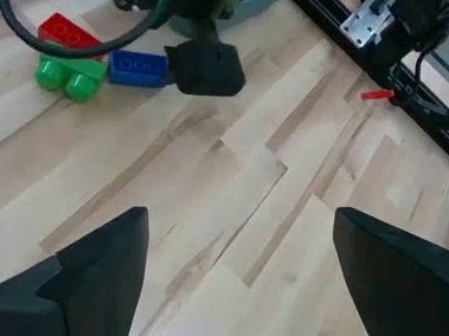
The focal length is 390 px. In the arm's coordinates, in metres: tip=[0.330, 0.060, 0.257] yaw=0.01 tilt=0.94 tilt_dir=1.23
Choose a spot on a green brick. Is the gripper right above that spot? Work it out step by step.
Green brick: pixel (69, 74)
Where the gripper would land: (85, 320)
Error right in the picture: about -0.056 m
Error up in the picture: about 0.224 m
Picture right, in the arm's axes = (cos(yaw), sin(yaw)) = (cos(0.01), sin(0.01)) = (1.000, 0.010)
Picture up, in the arm's axes = (-sin(yaw), cos(yaw)) = (-0.010, 1.000)
Move = error right * picture right + error up * picture up = -0.056 * (1.000, 0.010) + 0.224 * (-0.010, 1.000) = (-0.058, 0.223) m
Goal = tip + move = (0.330, 0.060) + (-0.058, 0.223) = (0.272, 0.283) m
Length of the move = sqrt((-0.058)^2 + 0.223^2) = 0.230 m
Lined up (within 0.02 m)? 0.230 >= 0.02, so no
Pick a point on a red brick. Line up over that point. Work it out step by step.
Red brick: pixel (69, 30)
Where the gripper would land: (85, 320)
Error right in the picture: about -0.066 m
Error up in the picture: about 0.281 m
Picture right, in the arm's axes = (cos(yaw), sin(yaw)) = (cos(0.01), sin(0.01)) = (1.000, 0.010)
Picture up, in the arm's axes = (-sin(yaw), cos(yaw)) = (-0.010, 1.000)
Move = error right * picture right + error up * picture up = -0.066 * (1.000, 0.010) + 0.281 * (-0.010, 1.000) = (-0.069, 0.280) m
Goal = tip + move = (0.330, 0.060) + (-0.069, 0.280) = (0.261, 0.340) m
Length of the move = sqrt((-0.069)^2 + 0.280^2) = 0.288 m
Lined up to begin with (within 0.02 m)? 0.288 >= 0.02, so no
